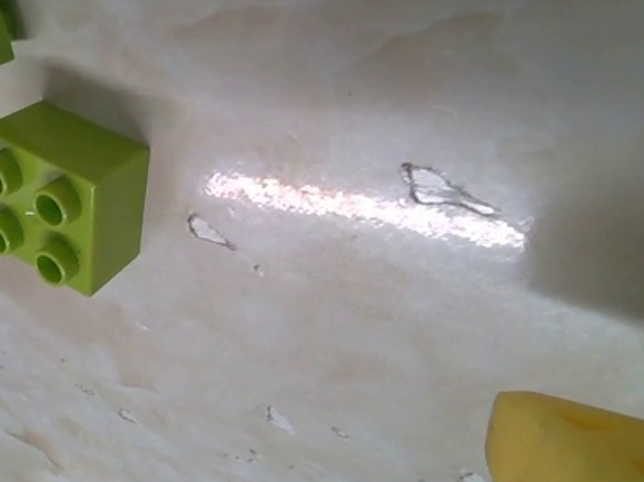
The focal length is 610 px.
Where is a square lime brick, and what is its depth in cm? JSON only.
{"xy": [63, 181], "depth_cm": 12.4}
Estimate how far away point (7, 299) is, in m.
0.19
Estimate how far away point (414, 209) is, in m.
0.11
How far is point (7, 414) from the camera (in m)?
0.22
